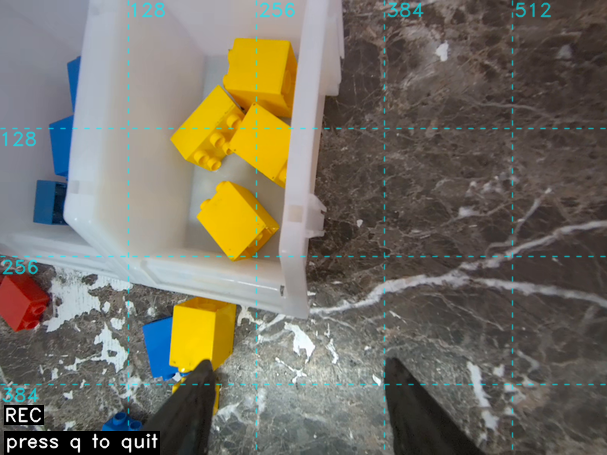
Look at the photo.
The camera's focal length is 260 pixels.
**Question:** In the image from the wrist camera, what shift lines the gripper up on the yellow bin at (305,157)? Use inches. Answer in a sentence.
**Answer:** Move 0.2 in to the right and 2.5 in up to align with the yellow bin at (305,157).

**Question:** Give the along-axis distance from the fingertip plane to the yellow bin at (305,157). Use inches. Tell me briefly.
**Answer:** Something like 1.9 in.

